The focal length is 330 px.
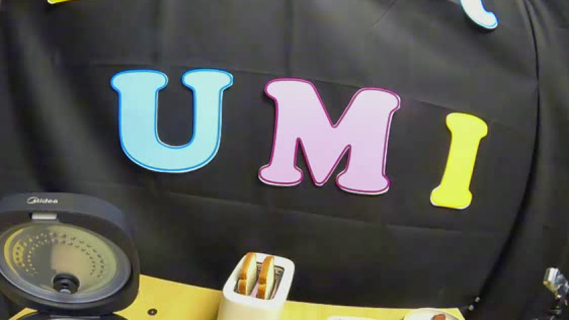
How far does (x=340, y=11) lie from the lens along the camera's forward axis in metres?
0.77

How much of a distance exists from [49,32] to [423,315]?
146.2cm

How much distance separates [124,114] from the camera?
31.43 inches

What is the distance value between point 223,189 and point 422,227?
0.57 meters

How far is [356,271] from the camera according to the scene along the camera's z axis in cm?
86.2

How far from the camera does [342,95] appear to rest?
807mm

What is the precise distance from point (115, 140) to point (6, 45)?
564mm

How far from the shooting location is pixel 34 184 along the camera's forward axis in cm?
79.3

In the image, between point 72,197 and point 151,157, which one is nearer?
point 72,197

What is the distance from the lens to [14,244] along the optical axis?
292 mm

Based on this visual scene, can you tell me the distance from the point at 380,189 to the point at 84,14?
1.01 meters

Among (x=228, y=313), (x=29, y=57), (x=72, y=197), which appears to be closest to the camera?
(x=72, y=197)

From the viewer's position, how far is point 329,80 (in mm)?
802

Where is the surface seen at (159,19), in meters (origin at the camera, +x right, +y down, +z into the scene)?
(-0.306, -0.447, 0.768)

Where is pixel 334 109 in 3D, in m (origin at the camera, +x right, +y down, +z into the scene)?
(0.132, -0.142, 0.813)

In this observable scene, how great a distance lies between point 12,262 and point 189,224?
1.824 feet

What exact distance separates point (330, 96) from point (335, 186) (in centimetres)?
25.5

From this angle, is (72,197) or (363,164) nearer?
(72,197)

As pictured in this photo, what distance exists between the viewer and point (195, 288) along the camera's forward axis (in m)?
0.80

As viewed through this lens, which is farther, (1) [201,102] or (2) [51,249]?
(1) [201,102]

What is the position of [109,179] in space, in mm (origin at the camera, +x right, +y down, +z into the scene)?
(-491, 60, 819)

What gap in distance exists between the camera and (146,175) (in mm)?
833

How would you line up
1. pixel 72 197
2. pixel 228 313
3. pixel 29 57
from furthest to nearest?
pixel 29 57 → pixel 228 313 → pixel 72 197
